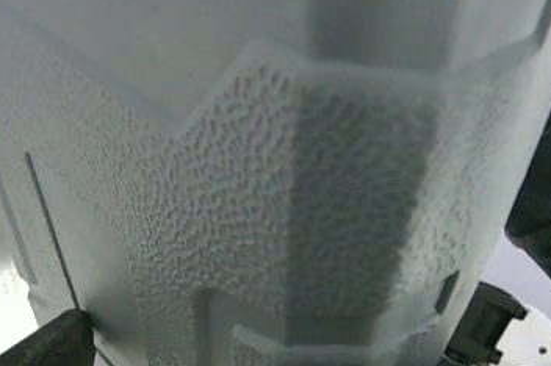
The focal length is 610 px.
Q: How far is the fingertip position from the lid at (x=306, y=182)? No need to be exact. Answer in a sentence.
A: The lid at (x=306, y=182) is located 4 in from the end effector's fingertips.
